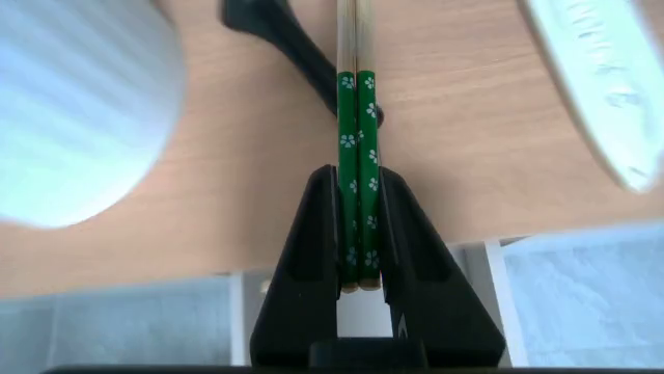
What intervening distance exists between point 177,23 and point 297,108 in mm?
108

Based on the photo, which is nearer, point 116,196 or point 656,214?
point 656,214

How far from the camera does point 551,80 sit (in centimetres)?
18.2

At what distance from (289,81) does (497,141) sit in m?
0.13

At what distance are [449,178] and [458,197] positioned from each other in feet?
0.04

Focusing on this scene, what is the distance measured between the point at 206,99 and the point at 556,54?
20.9cm

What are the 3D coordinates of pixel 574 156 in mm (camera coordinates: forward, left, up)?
(169, -123, 15)

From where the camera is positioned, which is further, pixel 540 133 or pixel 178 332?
pixel 178 332

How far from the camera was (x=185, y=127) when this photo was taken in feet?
0.72

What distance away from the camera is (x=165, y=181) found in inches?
8.55

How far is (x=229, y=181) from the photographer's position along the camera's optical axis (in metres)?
0.21

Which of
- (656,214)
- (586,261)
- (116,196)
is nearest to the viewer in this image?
(656,214)

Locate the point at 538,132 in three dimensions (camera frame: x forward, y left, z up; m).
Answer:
(0.177, -0.110, 0.028)

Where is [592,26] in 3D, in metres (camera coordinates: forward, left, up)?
(0.184, -0.144, 0.087)

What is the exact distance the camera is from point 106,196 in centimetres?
21.8

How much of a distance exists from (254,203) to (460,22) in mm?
169

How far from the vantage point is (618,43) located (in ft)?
0.59

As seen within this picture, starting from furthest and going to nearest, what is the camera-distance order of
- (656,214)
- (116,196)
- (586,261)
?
(586,261)
(116,196)
(656,214)

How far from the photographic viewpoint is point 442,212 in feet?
0.58

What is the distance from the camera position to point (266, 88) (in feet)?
0.71

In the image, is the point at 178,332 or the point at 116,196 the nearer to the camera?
the point at 116,196

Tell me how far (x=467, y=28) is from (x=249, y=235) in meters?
0.18

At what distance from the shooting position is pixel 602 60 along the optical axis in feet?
0.59
